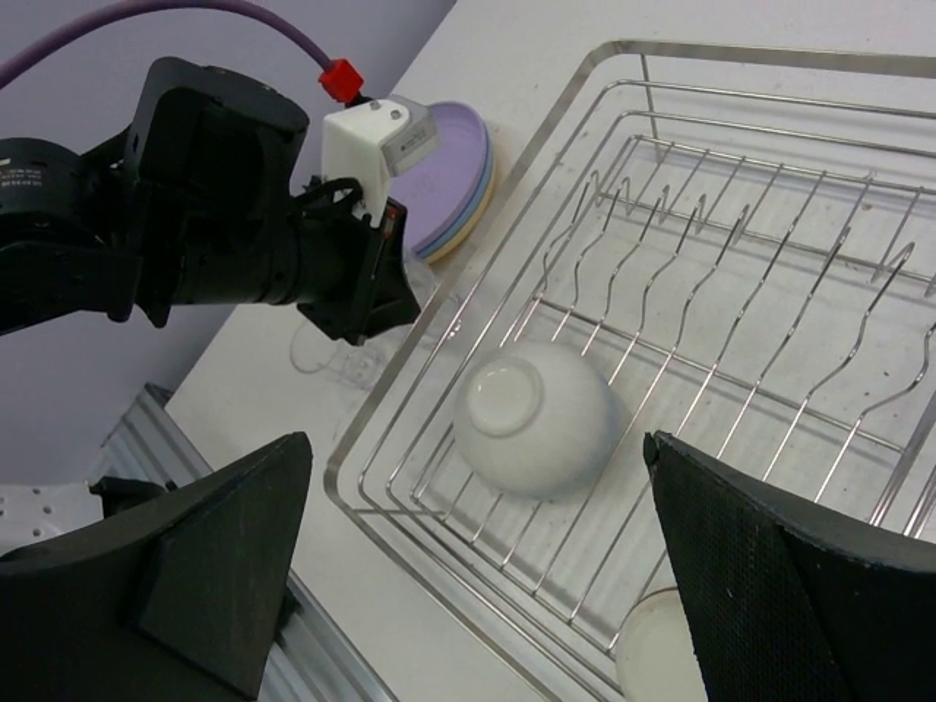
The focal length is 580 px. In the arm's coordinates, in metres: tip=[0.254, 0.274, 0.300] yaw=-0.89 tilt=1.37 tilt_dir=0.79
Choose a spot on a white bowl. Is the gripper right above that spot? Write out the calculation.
White bowl: pixel (537, 427)
Going straight down, the gripper lands at: (676, 562)
Gap right in the picture ~ -0.061 m
Gap up in the picture ~ 0.076 m
Picture right, in the arm's axes = (cos(yaw), sin(yaw)) = (cos(-0.89), sin(-0.89)) = (0.629, -0.777)
Picture up, in the arm's axes = (-sin(yaw), cos(yaw)) = (0.777, 0.629)
Move = gap right * picture right + gap up * picture up = -0.061 * (0.629, -0.777) + 0.076 * (0.777, 0.629) = (0.021, 0.095) m
New position = tip + move = (0.254, 0.274) + (0.021, 0.095) = (0.275, 0.369) m
Distance to move = sqrt(0.021**2 + 0.095**2) = 0.097 m
Lined up (within 0.02 m)? 0.097 >= 0.02, so no
